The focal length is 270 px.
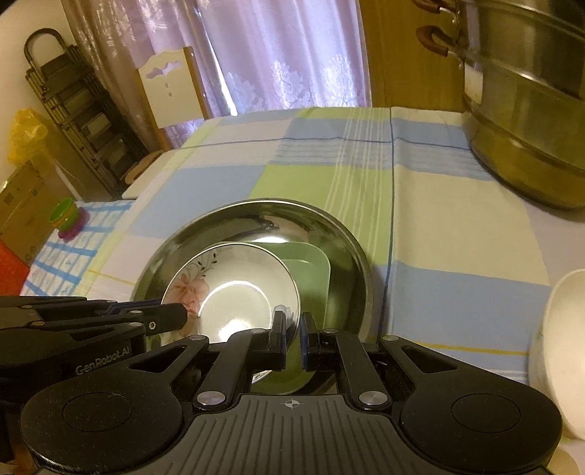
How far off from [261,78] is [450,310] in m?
1.467

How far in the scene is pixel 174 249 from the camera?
0.862 ft

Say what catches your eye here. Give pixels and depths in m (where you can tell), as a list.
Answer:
- white chair (170, 89): 1.117 m
- green square plate (311, 266): 0.244 m
- plain white bowl (566, 348)
- tall steel steamer pot (533, 108)
- large steel basin (340, 233): 0.231 m

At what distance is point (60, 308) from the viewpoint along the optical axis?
0.120m

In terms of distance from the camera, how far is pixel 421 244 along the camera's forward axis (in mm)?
244

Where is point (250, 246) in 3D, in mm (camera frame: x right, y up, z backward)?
(-27, -6, -180)

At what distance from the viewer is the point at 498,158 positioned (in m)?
0.250

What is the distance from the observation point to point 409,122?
403mm

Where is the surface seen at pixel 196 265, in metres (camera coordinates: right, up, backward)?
(-0.068, -0.019, -0.187)

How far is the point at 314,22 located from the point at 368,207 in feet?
4.006

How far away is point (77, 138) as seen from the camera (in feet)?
4.564

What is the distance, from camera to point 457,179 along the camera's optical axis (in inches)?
11.52

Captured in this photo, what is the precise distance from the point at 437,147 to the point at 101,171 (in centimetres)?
204.7

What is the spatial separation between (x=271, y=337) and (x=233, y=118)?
0.545 metres

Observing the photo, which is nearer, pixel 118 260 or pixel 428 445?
pixel 428 445

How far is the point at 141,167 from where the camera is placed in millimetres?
1718

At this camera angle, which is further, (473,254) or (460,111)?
(460,111)

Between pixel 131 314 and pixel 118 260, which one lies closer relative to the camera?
pixel 131 314
